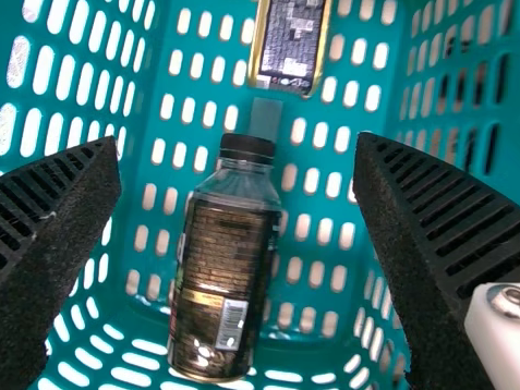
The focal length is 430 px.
Determine whether the dark coffee bottle at <225, 268> is wider than 2.8 cm.
1: Yes 2: No
Answer:
1: Yes
From the dark coffee bottle at <225, 268>, how far is the can at <290, 24>?
1: 29.7 cm 2: 17.2 cm 3: 51.0 cm 4: 87.8 cm
Answer:
2: 17.2 cm
Can u tell how long the dark coffee bottle at <225, 268> is
1: 16.7 cm 2: 11.6 cm
Answer:
1: 16.7 cm
